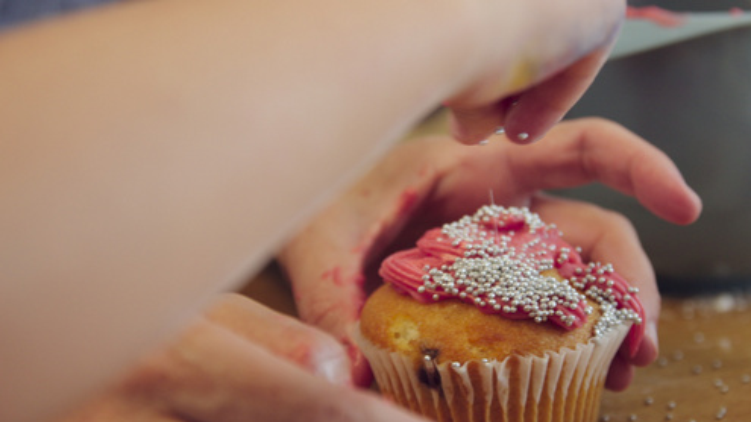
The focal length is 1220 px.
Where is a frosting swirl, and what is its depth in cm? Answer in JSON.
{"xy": [513, 272], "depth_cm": 29.3}
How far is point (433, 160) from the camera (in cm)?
31.6
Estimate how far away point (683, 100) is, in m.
0.40
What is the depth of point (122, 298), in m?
0.18
